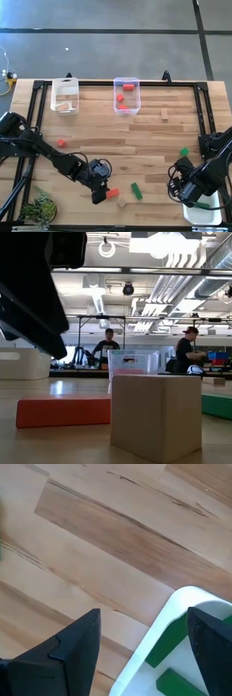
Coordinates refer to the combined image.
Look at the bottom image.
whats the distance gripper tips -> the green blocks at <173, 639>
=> My estimate: 4.8 inches.
